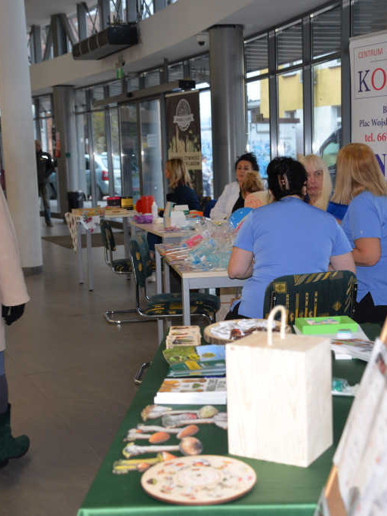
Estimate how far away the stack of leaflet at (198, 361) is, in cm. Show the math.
Edge pixels: (164, 357), (225, 355)
Physical size ≈ 17.2 cm
Size in the image = √((225 - 164)² + (357 - 355)²) = 61 px
Focal length ≈ 630 px
Depth = focal length × physical size / size in the image = 630 × 17.2 / 61 = 177.6 cm
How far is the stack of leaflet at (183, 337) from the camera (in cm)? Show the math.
Edge pixels: (165, 338), (201, 335)
Physical size ≈ 11.7 cm
Size in the image = √((201 - 165)² + (338 - 335)²) = 36 px
Depth = focal length × physical size / size in the image = 630 × 11.7 / 36 = 204.8 cm
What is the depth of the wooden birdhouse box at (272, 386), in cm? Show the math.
Edge pixels: (278, 305), (282, 464)
Physical size ≈ 29.6 cm
Size in the image = √((282 - 278)² + (464 - 305)²) = 159 px
Depth = focal length × physical size / size in the image = 630 × 29.6 / 159 = 117.3 cm
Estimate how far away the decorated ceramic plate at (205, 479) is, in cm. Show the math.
Edge pixels: (140, 480), (256, 479)
Physical size ≈ 21.1 cm
Size in the image = √((256 - 140)² + (480 - 479)²) = 116 px
Depth = focal length × physical size / size in the image = 630 × 21.1 / 116 = 114.6 cm
